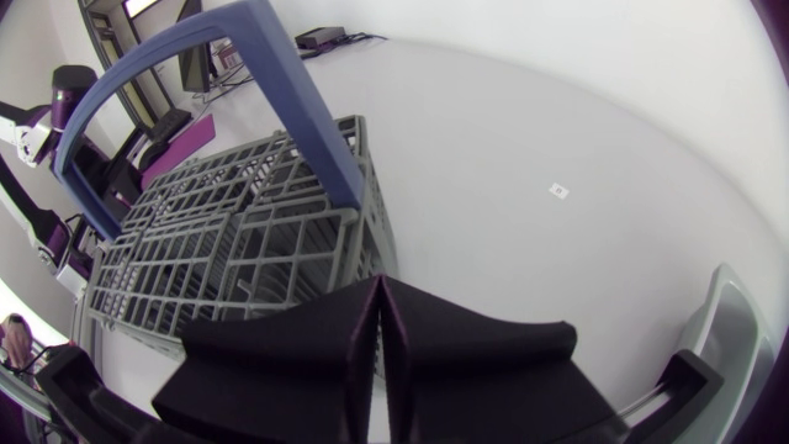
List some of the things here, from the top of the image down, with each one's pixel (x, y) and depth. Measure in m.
small black box: [314, 38], 0.811 m
black computer monitor: [196, 64], 0.682 m
black keyboard: [174, 120], 0.750 m
purple mat: [202, 131], 0.601 m

